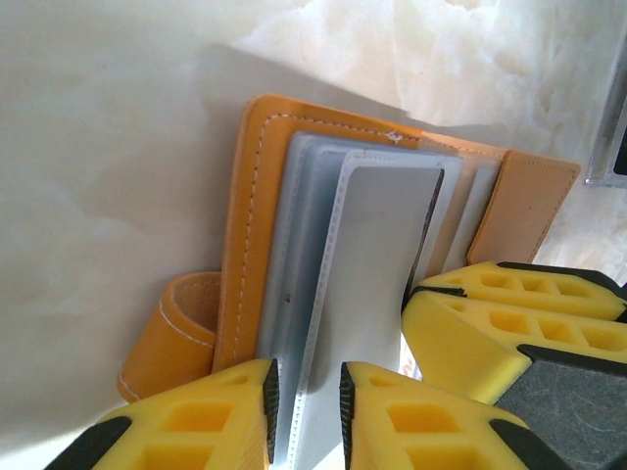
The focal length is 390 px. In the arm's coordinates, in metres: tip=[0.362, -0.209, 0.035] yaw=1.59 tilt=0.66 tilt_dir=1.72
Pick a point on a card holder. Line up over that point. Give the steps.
Card holder: at (256, 245)
Where the gripper would land: (306, 375)
Error right in the picture ≈ -0.009 m
Error up in the picture ≈ 0.035 m
Picture right, in the arm's axes = (cos(yaw), sin(yaw)) = (cos(1.59), sin(1.59)) = (-0.019, 1.000)
Picture up, in the arm's axes = (-sin(yaw), cos(yaw)) = (-1.000, -0.019)
Move = error right × picture right + error up × picture up = -0.009 × (-0.019, 1.000) + 0.035 × (-1.000, -0.019) = (-0.035, -0.010) m
Target = tip + move = (0.362, -0.209) + (-0.035, -0.010) = (0.327, -0.219) m
Distance to move = √((-0.035)² + (-0.010)²) = 0.036 m
Lined up already (within 0.02 m)? 0.036 ≥ 0.02, so no
